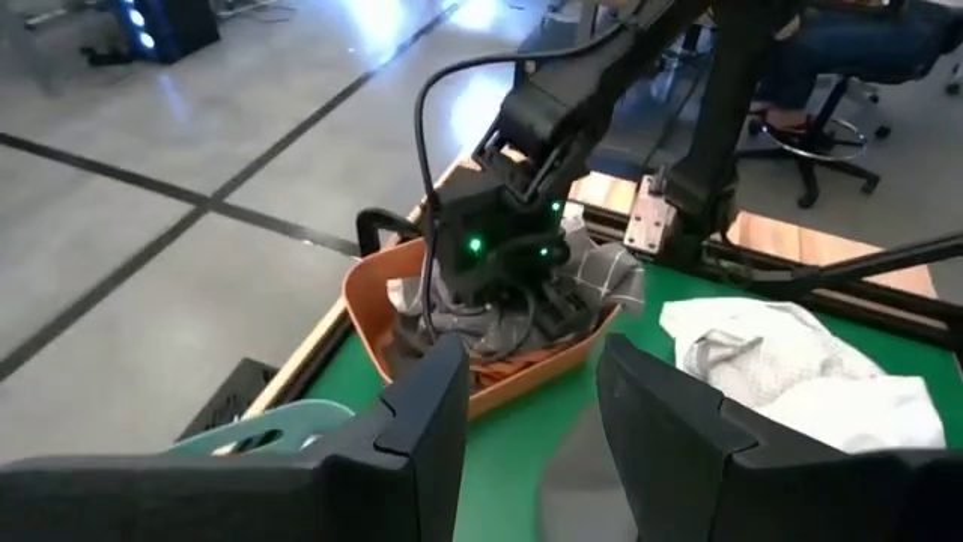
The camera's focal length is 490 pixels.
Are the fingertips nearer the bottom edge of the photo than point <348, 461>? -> No
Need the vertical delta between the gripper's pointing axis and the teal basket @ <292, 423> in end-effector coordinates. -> Down 20.8 cm
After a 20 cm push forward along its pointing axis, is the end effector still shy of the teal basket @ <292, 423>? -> Yes
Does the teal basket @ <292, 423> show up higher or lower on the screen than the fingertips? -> Lower
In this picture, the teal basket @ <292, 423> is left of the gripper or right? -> Left
